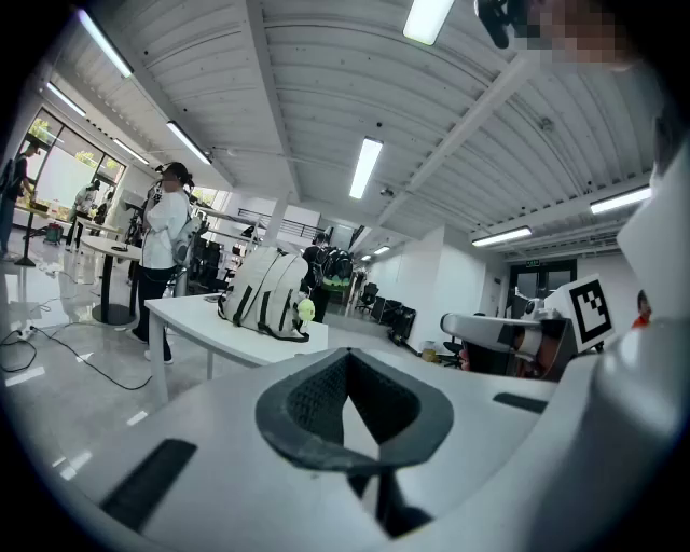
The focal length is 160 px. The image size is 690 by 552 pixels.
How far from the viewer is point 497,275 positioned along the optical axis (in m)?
3.616

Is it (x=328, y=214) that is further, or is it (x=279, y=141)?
(x=328, y=214)

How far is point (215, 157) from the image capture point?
7.978ft

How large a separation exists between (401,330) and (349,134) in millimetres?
3972

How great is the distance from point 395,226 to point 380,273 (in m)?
1.642

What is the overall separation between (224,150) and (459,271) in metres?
5.380

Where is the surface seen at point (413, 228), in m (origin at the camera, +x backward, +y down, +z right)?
(-4.037, -1.158, 1.772)

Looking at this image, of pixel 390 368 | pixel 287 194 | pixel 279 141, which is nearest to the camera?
pixel 390 368

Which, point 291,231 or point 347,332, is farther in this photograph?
point 291,231

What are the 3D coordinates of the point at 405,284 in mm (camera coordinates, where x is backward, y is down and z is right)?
(-4377, 341, 1665)

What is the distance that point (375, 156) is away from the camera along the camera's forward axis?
5.250 feet

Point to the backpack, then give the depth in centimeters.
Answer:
[266, 293], 65.3 centimeters

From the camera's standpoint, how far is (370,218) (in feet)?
13.367

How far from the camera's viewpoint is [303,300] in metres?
0.706

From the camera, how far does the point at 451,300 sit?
322.5cm

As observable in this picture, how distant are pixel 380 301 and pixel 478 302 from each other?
2561 millimetres

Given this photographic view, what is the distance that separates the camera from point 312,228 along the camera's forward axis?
4.773m

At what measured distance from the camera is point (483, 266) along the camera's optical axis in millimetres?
3462
